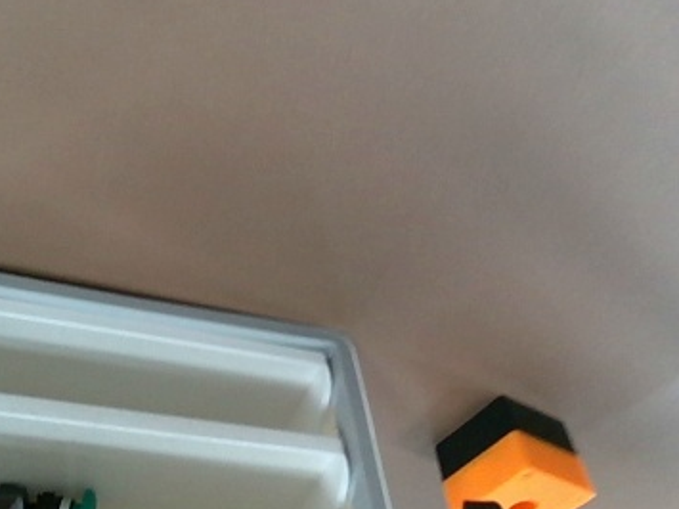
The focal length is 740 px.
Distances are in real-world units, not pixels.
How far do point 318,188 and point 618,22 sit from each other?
6.71 inches

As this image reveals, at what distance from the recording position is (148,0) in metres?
0.330

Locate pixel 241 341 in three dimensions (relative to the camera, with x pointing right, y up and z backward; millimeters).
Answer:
(-61, -54, -456)

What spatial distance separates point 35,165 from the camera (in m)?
0.379

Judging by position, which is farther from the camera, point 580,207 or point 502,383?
point 502,383

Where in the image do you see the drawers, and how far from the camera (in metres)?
[109, 452], 0.396 metres

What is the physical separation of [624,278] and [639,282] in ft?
0.040

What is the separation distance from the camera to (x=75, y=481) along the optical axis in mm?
413

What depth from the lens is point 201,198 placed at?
15.92 inches

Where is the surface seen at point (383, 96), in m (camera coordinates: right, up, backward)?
(0.022, 0.080, -0.378)

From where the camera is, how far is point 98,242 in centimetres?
41.6

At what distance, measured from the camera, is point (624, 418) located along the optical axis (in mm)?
586

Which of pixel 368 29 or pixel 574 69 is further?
pixel 574 69

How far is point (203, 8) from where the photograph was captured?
336mm

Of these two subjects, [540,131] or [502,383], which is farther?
[502,383]

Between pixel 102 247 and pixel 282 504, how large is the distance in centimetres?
18.8

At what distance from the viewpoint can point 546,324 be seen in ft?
1.655

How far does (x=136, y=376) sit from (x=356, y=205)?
0.173m
